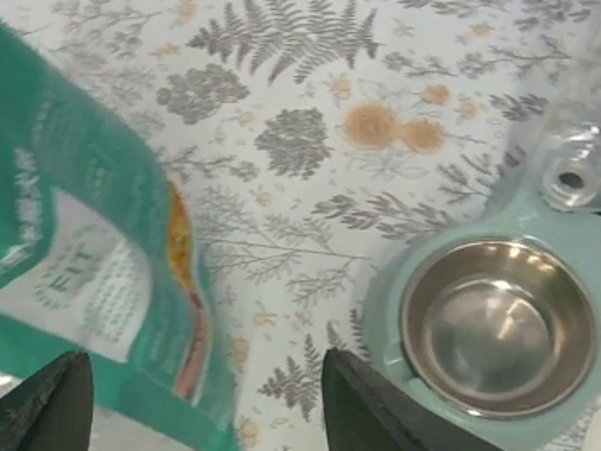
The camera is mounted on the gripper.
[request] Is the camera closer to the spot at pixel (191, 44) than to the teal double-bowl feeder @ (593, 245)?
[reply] no
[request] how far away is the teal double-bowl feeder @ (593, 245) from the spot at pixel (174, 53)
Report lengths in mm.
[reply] About 359 mm, straight-line.
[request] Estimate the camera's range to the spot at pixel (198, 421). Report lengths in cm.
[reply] 39.4 cm from the camera.
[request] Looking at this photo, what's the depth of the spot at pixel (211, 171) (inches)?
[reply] The depth is 22.8 in.
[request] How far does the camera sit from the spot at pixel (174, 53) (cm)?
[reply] About 62.3 cm.
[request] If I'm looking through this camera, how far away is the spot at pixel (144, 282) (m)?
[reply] Around 0.291 m.
